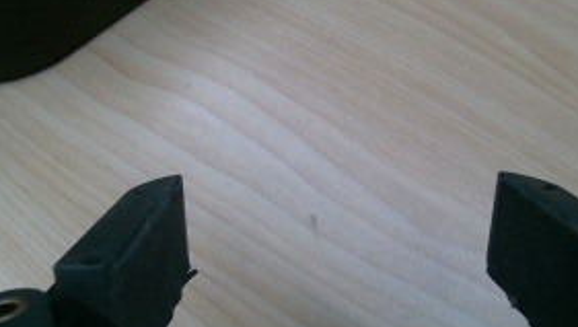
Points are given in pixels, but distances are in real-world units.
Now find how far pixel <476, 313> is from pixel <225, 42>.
144 millimetres

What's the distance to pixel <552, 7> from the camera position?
218 millimetres

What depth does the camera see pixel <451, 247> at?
152 millimetres

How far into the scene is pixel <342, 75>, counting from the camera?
188 millimetres

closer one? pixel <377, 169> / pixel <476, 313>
pixel <476, 313>

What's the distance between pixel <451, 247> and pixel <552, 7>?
146 millimetres

